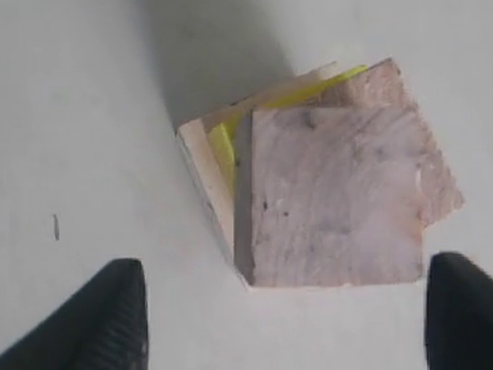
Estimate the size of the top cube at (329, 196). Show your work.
True size: about 4.3 cm
Opposite edges: (235, 196), (421, 196)
Size in pixels = 421 - 235 = 186 px
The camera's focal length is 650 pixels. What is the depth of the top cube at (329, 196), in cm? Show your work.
Depth = focal length * true size / size in pixels = 650 * 4.3 / 186 = 15.0 cm
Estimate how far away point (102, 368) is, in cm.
9.4
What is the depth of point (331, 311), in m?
0.37
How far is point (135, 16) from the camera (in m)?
0.37
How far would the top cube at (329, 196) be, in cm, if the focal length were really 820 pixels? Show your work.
Depth = focal length * true size / size in pixels = 820 * 4.3 / 186 = 19.0 cm
